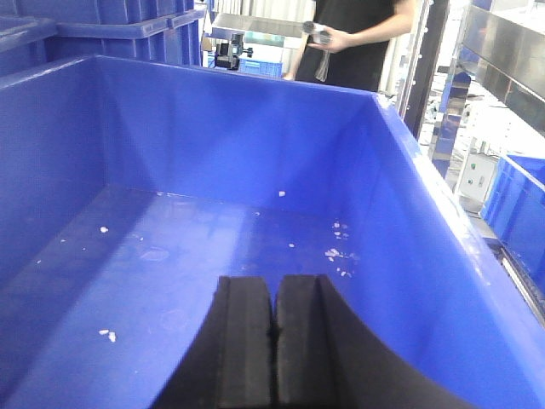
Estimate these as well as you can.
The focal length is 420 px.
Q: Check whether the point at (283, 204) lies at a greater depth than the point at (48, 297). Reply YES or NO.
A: YES
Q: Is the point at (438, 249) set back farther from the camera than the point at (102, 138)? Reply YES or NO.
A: NO
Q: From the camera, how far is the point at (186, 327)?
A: about 358 millimetres
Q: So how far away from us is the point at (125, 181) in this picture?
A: about 545 millimetres
